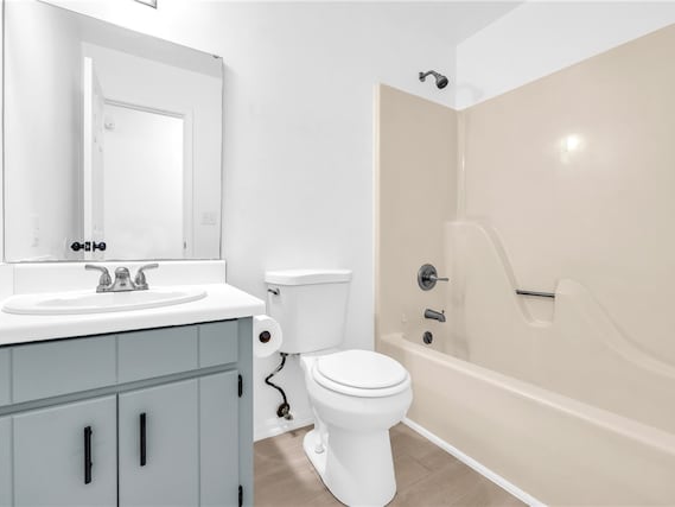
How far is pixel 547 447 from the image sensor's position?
122cm

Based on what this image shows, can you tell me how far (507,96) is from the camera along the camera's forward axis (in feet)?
6.67

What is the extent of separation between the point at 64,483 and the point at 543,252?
2118mm

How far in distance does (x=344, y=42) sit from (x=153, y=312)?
1.72 metres

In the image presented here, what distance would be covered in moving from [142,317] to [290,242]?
3.00 ft

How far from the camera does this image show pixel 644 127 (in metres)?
1.53

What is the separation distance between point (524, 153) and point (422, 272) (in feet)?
2.89

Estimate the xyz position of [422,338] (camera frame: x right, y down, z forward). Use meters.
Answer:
(0.52, 0.53, 2.12)

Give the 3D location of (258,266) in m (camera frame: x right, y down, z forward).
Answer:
(-0.38, 0.06, 1.62)

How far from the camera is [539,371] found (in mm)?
1780

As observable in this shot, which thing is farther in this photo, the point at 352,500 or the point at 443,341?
the point at 443,341

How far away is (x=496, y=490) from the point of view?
133 cm

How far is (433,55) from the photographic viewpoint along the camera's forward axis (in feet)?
7.38

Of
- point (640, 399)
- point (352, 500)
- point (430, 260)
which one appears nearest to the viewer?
point (352, 500)

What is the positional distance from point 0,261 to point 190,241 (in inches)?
23.4

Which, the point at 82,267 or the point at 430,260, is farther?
the point at 430,260

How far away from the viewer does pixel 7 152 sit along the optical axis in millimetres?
1140

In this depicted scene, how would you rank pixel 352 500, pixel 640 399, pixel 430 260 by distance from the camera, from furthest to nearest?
pixel 430 260
pixel 640 399
pixel 352 500

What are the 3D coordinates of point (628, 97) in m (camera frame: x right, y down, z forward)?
(1.32, -0.70, 1.58)

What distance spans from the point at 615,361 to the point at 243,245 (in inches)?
69.4

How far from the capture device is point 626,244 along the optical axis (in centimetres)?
158

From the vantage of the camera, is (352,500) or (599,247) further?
(599,247)

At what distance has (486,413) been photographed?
1.41 m
